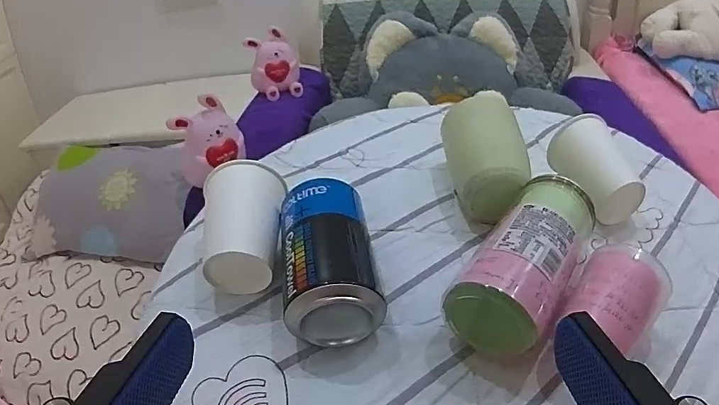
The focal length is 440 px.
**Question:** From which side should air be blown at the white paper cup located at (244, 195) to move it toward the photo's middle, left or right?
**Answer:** left

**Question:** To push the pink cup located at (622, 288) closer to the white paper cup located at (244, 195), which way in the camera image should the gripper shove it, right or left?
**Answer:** left

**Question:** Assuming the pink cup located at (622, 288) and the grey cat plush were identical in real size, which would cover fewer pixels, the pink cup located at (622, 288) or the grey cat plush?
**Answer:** the grey cat plush

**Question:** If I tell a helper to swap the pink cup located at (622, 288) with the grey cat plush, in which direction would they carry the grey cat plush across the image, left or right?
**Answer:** right

